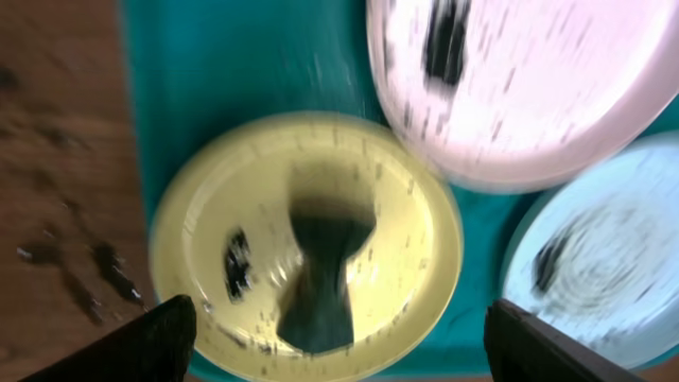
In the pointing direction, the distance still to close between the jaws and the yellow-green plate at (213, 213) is 11.1 centimetres.
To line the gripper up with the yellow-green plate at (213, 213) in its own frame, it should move 7.7 centimetres left and 3.1 centimetres down.
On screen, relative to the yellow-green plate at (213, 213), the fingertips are lower.
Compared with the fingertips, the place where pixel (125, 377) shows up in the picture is lower.
